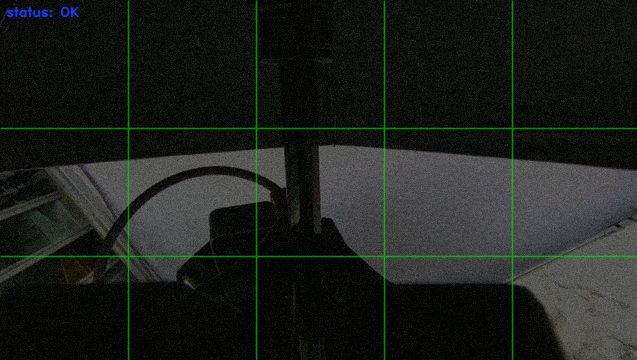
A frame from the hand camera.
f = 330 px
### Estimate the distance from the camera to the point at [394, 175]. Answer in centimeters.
73

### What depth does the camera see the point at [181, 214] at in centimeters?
71

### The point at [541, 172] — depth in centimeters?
71

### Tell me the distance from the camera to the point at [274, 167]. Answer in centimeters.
72

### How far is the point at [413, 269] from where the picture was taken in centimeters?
79

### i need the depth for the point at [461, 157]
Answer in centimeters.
72

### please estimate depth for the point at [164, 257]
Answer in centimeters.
71

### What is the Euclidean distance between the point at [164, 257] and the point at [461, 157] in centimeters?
69

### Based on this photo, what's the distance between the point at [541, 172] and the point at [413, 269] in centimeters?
36

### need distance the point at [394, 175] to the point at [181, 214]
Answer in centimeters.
48

